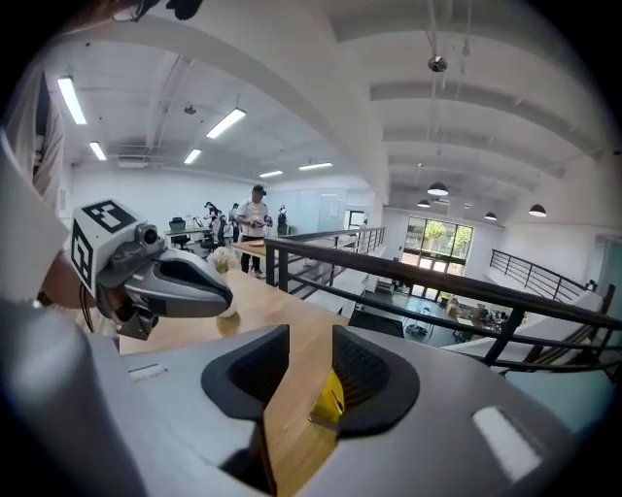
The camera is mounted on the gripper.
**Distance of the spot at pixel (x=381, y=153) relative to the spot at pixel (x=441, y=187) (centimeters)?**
Estimated: 188.9 centimeters.

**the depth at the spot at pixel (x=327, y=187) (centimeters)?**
Roughly 526.0 centimeters from the viewpoint.

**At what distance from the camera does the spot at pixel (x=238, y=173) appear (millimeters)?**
5407 millimeters, roughly.

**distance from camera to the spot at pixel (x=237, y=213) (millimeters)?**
I'd estimate 2081 millimeters.

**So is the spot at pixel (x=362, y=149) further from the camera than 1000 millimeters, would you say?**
yes

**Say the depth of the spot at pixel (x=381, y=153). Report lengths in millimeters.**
It's about 3461 millimeters away.

